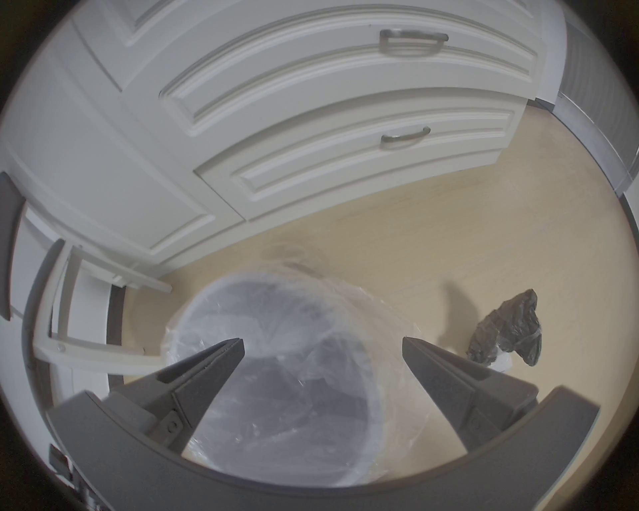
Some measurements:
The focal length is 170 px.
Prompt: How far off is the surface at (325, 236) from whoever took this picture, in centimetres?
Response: approx. 42.8cm

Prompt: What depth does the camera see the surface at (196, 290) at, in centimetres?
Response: approx. 47.9cm

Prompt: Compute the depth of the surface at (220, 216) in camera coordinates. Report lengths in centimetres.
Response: approx. 37.5cm

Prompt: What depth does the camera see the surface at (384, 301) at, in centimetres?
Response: approx. 33.6cm

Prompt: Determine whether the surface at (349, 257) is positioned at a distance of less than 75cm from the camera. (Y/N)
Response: Y

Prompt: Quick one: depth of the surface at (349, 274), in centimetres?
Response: approx. 37.8cm

